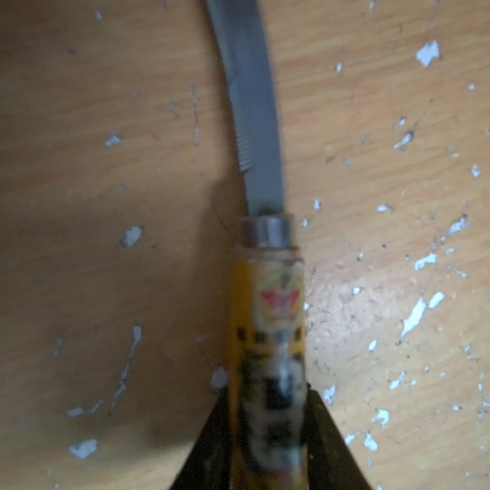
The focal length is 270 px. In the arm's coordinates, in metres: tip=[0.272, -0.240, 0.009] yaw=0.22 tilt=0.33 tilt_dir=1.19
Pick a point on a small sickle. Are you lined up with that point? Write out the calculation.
Small sickle: at (265, 297)
Spot straight below the gripper: (264, 404)
Gap right in the picture ≈ -0.003 m
Gap up in the picture ≈ 0.044 m
Picture right, in the arm's axes = (cos(yaw), sin(yaw)) = (cos(0.22), sin(0.22)) = (0.976, 0.218)
Picture up, in the arm's axes = (-sin(yaw), cos(yaw)) = (-0.218, 0.976)
Move = gap right × picture right + gap up × picture up = -0.003 × (0.976, 0.218) + 0.044 × (-0.218, 0.976) = (-0.013, 0.042) m
New position = tip + move = (0.272, -0.240) + (-0.013, 0.042) = (0.259, -0.198) m
Length of the move = √((-0.013)² + 0.042²) = 0.044 m
Lined up (within 0.02 m)? 0.044 ≥ 0.02, so no
